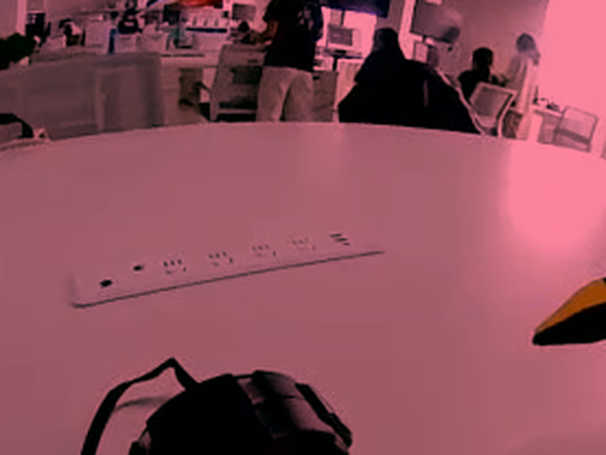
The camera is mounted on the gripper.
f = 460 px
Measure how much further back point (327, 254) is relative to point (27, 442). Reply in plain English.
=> My estimate is 23.7 centimeters.
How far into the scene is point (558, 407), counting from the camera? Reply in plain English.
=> It's about 27.5 centimeters away.
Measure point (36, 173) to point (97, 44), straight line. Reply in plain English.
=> That's roughly 460.3 centimeters.
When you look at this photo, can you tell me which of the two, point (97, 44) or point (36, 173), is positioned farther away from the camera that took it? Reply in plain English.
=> Probably point (97, 44).
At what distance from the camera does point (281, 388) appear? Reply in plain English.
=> Estimated at 16.3 centimeters.
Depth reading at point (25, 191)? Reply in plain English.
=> About 56.0 centimeters from the camera.
